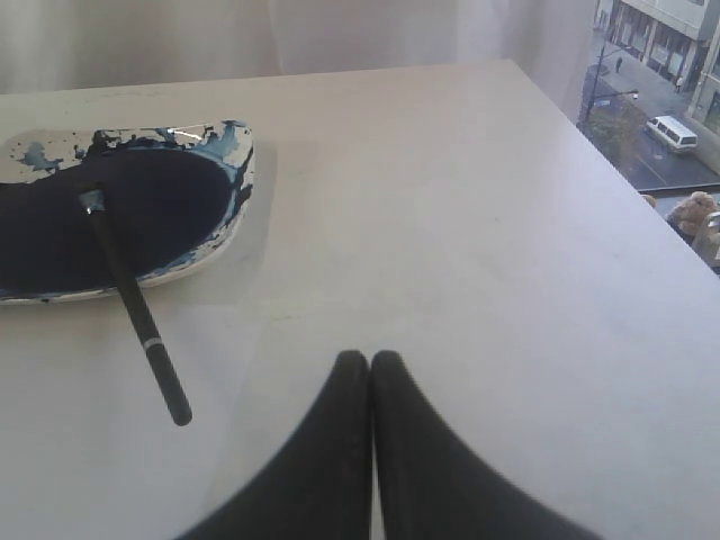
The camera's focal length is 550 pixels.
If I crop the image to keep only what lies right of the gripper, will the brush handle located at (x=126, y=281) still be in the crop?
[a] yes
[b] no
[b] no
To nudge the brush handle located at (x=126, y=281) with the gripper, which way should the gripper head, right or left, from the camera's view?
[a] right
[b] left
[b] left
